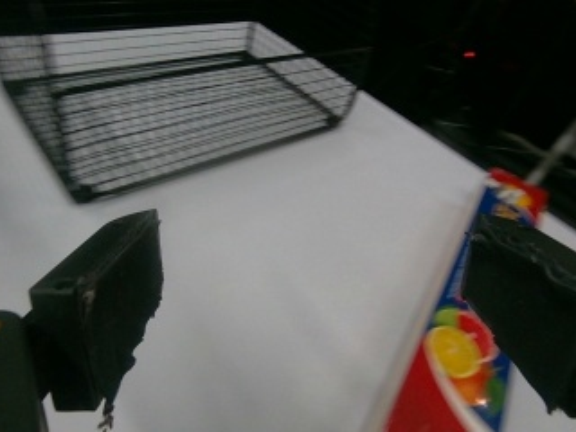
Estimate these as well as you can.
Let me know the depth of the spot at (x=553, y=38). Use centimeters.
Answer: 156.7 centimeters
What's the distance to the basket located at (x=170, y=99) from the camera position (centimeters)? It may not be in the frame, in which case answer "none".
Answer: 43.8 centimeters
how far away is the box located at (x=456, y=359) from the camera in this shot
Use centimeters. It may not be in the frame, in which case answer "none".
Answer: 21.9 centimeters
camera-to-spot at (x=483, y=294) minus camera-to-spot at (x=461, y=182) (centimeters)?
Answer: -37.0 centimeters
